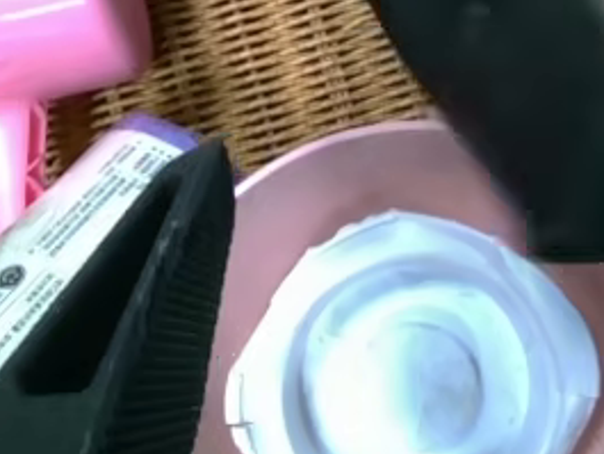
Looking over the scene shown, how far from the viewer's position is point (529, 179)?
161 millimetres

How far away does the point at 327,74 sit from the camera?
279 millimetres

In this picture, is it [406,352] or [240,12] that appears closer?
[406,352]

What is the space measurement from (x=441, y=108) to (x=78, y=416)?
0.456 ft

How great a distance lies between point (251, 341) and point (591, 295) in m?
0.098

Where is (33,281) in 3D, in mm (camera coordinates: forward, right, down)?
(182, -62, 12)

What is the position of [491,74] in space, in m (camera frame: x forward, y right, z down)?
(0.170, 0.045, -0.037)

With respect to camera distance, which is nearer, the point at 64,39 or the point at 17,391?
the point at 17,391

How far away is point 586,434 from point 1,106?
0.199 metres

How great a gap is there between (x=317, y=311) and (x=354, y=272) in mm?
15

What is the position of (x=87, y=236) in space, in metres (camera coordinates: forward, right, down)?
(0.193, -0.052, 0.002)

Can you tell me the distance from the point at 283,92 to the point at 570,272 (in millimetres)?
129

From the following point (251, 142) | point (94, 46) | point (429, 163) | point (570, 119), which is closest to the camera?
point (570, 119)

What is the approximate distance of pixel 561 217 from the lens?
0.517 feet

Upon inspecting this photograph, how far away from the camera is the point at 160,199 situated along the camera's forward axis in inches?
4.08

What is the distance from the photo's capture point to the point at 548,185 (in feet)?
0.517

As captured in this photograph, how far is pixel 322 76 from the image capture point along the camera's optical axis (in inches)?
10.99

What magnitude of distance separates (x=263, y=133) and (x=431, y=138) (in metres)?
0.097

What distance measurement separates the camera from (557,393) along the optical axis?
204 millimetres

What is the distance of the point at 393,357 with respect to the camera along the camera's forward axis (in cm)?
21.3

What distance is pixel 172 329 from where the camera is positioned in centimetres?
9.2

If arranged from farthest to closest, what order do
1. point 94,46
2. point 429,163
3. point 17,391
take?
1. point 94,46
2. point 429,163
3. point 17,391

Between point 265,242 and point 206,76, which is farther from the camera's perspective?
point 206,76
